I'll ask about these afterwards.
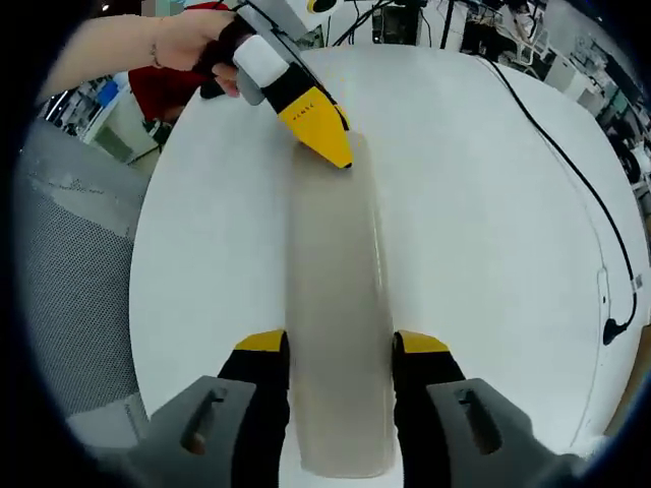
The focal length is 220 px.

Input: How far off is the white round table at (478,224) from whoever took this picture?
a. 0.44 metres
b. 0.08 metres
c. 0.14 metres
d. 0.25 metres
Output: c
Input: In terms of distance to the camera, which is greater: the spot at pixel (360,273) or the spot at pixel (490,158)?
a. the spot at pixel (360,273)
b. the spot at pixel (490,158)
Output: b
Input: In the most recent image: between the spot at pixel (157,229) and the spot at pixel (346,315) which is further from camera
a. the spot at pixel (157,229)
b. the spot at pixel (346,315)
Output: a
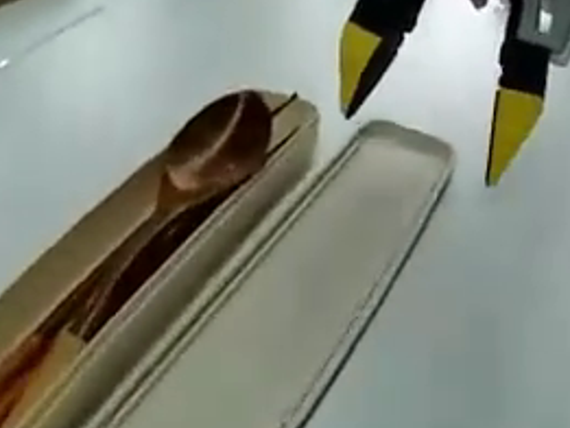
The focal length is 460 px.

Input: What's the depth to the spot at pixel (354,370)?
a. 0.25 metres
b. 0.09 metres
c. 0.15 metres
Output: c
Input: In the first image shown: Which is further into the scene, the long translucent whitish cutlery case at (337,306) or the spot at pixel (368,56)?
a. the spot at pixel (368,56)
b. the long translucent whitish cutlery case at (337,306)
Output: a
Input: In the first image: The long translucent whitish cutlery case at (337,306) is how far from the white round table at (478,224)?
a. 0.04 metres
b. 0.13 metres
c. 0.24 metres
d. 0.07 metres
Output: b
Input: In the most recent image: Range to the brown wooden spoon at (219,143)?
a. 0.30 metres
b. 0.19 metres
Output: b
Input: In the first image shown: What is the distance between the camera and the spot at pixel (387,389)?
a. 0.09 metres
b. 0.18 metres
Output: a
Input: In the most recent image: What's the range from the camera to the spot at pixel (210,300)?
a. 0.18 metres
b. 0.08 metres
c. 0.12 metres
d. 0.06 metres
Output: a
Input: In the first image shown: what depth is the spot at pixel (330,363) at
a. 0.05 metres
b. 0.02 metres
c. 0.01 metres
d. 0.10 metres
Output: d
